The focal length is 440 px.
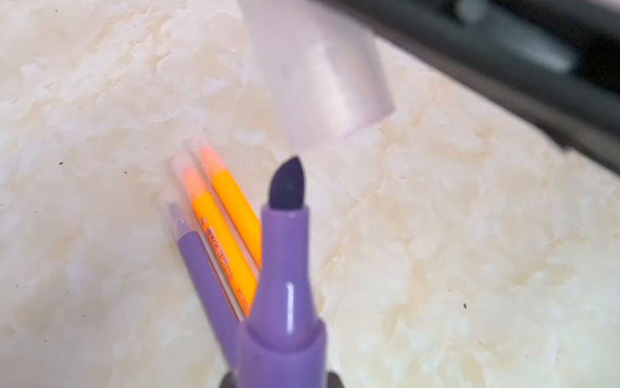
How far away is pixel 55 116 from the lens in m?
0.322

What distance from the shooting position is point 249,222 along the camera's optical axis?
0.974 feet

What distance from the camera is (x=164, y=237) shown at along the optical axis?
295mm

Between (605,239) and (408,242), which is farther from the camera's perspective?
(605,239)

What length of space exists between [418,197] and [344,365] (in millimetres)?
130

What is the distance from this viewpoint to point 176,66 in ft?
1.193

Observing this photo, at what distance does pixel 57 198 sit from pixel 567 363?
35.1cm

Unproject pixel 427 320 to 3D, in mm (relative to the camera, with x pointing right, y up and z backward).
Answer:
(75, -75, -302)

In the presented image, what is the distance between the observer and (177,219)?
0.293 m

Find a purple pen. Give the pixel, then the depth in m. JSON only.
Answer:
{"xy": [283, 272], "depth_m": 0.067}

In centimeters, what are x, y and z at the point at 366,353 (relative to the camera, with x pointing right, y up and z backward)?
(3.3, -9.0, -28.5)

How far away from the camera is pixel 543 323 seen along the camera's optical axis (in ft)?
1.032

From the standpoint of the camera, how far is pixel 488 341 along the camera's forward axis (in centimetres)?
30.2

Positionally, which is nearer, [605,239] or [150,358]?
[150,358]

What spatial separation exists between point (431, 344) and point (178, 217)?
180mm

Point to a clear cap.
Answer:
(316,67)

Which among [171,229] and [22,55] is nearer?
[171,229]

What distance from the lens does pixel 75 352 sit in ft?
0.839

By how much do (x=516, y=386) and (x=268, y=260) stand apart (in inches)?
11.00
